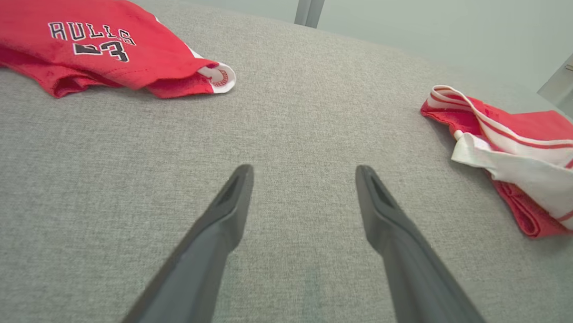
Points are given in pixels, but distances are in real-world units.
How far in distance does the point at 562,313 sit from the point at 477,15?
0.85 metres

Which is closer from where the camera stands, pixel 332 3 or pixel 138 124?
pixel 138 124

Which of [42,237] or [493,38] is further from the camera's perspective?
[493,38]

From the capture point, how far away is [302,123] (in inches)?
8.45

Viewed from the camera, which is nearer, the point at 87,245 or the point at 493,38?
the point at 87,245

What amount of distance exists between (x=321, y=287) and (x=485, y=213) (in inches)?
6.05

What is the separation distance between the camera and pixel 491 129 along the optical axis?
22.1 cm

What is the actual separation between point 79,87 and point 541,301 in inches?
14.31

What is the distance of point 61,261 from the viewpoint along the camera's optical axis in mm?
121

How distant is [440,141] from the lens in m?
0.24

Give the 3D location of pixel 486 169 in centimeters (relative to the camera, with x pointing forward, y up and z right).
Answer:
(23.2, -0.8, 18.9)

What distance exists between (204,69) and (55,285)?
0.531ft

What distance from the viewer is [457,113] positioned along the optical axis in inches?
9.87

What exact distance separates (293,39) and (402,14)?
1.842ft

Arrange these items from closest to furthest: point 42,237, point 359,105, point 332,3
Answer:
1. point 42,237
2. point 359,105
3. point 332,3

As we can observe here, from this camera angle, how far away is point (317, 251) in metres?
0.15

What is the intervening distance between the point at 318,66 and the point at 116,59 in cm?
19.3

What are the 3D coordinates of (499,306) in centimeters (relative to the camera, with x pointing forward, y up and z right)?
(15.9, -9.6, 14.0)

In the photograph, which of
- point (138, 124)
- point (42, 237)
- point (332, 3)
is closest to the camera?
point (42, 237)

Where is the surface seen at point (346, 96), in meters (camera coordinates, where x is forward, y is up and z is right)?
(0.259, 0.066, 0.061)

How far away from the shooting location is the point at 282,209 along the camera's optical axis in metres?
0.16

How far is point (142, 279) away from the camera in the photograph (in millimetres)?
125

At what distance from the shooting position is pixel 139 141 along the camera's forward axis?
0.551 feet
